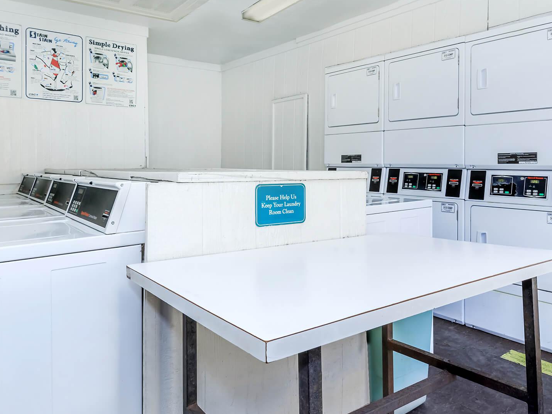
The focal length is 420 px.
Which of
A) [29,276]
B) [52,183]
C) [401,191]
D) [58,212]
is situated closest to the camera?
[29,276]

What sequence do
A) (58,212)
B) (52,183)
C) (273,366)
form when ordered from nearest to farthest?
(273,366) < (58,212) < (52,183)

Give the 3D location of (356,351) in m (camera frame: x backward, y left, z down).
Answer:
(-1.92, -0.36, 0.63)

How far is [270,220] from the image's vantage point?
153 cm

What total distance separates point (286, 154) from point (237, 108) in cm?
124

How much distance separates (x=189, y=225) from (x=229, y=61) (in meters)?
5.07

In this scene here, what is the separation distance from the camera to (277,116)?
5.22 m

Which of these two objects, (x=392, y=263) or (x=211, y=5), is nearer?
(x=392, y=263)

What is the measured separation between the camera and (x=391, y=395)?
153 cm

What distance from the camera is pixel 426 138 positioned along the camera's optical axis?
320 cm

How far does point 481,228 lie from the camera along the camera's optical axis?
9.51 ft

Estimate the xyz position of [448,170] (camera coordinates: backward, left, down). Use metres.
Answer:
(-3.09, -1.30, -0.28)

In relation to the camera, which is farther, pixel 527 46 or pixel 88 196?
pixel 527 46

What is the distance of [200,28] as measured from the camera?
14.8ft

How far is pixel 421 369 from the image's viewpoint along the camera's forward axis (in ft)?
6.89

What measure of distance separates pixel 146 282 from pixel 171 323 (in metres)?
0.36

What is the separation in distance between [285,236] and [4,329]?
882 mm

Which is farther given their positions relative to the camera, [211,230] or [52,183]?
[52,183]

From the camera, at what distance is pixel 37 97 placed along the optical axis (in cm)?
400

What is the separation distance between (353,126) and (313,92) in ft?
3.68

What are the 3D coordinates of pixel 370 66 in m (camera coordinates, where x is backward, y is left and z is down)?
(-3.54, -0.83, -1.22)

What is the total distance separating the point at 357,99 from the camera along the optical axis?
371 centimetres

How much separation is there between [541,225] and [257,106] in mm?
3814
